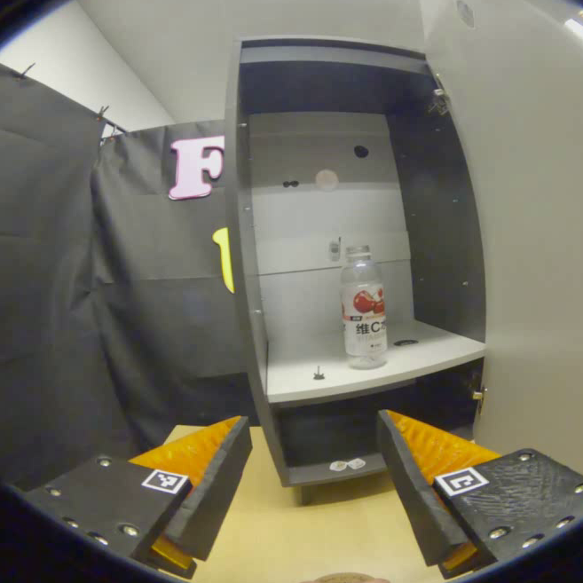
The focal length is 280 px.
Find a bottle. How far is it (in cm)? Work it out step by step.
Position in the image: (364, 294)
Edges: (341, 309), (384, 305)
Span in the image = √((384 - 341)² + (309 - 305)²) = 43 px
Actual span ≈ 6.4 cm
Depth = focal length · actual span / span in the image = 280 · 6.4 / 43 = 41.7 cm
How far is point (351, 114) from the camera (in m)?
0.641
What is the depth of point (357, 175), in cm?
65.6
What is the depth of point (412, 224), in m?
0.649
